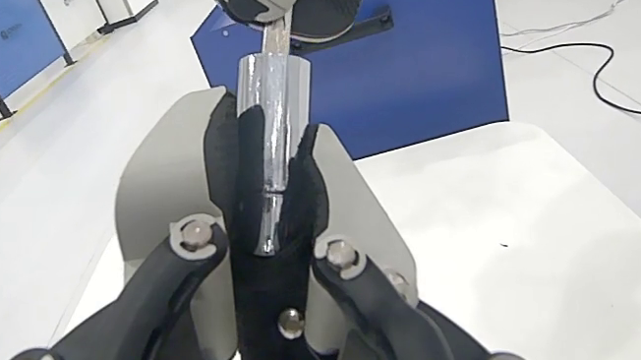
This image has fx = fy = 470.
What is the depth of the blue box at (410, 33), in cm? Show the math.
Actual span: about 25.9 cm
Edges: (301, 53), (495, 18)
Apparent span = sqrt((495 - 301)^2 + (53 - 18)^2) = 197 px
Distance from the camera = focal length * actual span / apparent span = 470 * 25.9 / 197 = 61.8 cm
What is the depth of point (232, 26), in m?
0.651
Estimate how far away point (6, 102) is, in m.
4.385
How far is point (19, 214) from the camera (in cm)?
233.2
